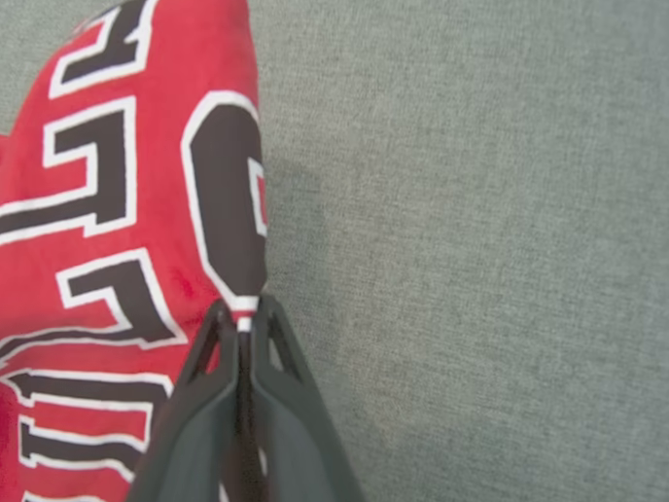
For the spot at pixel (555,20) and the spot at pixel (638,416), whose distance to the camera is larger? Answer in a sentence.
Comparing how far the spot at pixel (555,20) and the spot at pixel (638,416) are from the camera, the farther is the spot at pixel (555,20).
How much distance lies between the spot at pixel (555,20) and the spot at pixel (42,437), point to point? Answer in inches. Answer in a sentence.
The estimated distance from the spot at pixel (42,437) to the spot at pixel (555,20) is 9.2 inches.
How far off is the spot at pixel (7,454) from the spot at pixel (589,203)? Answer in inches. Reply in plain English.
Straight-line distance, the spot at pixel (589,203) to the spot at pixel (7,454): 8.4 inches.
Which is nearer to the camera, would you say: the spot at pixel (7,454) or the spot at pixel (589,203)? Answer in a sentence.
Comparing the spot at pixel (7,454) with the spot at pixel (589,203), the nearer to the camera is the spot at pixel (7,454).
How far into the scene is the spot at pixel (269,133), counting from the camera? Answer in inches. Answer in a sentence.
Relative to the camera, the spot at pixel (269,133) sits at a depth of 7.8 inches.
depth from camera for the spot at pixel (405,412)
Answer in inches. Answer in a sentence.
Along the camera's viewing axis, the spot at pixel (405,412) is 6.7 inches out.
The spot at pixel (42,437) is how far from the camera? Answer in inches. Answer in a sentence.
From the viewpoint of this photo, the spot at pixel (42,437) is 4.7 inches away.
